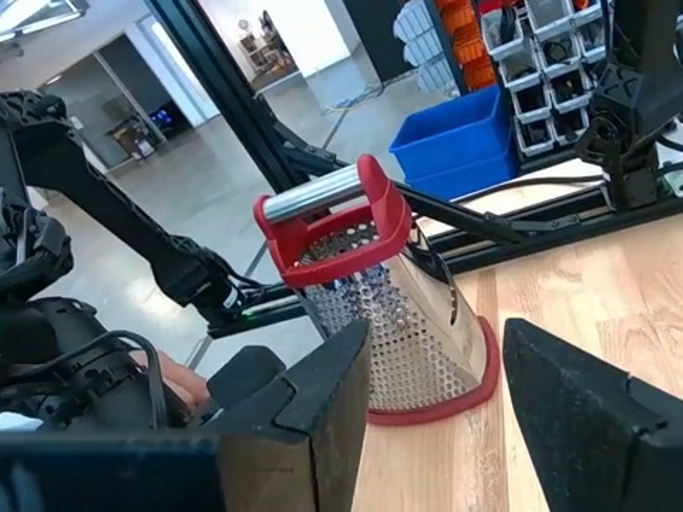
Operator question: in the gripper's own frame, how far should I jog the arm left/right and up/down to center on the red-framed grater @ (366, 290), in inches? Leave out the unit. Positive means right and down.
(-1.2, 4.0)
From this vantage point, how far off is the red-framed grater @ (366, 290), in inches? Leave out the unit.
14.7
